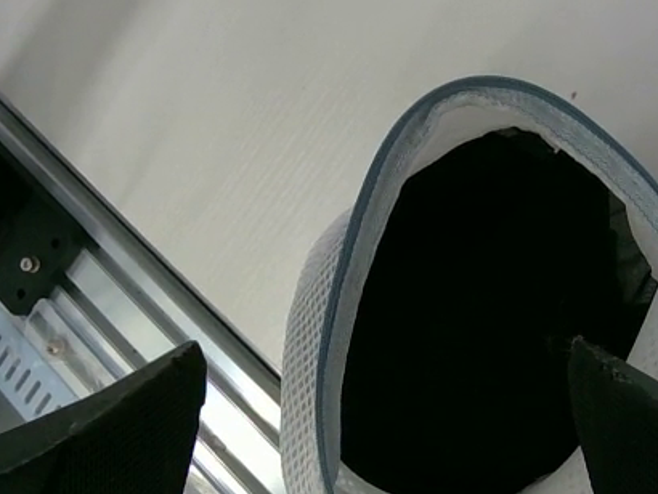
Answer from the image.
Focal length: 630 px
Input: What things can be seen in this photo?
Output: An open mesh fabric container with dark contents or a dark interior, a metal rail with screws, a pale surface, and two dark gripper fingers.
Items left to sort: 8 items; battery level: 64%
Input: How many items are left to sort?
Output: There are 8 items left to sort.
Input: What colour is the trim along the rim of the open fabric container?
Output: The trim is a greyish blue.
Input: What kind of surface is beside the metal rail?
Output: A pale, smooth tabletop-like surface
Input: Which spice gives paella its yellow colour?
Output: Saffron
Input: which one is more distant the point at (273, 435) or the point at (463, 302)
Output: the point at (273, 435)
